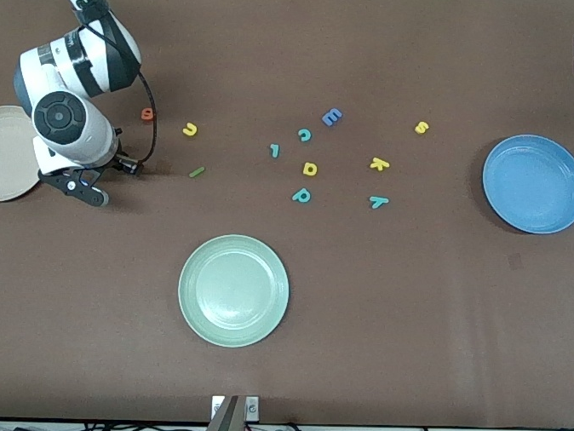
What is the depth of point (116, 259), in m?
1.049
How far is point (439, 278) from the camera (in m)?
1.036
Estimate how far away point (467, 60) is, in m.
1.183
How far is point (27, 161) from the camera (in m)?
1.102
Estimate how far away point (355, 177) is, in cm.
110.3
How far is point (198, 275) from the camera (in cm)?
103.4
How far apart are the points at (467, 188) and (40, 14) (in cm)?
97.4
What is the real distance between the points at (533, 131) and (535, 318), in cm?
36.8
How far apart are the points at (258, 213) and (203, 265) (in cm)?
14.4
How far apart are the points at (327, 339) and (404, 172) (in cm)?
35.7
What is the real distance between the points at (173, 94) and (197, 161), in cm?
15.6
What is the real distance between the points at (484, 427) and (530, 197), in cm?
43.0
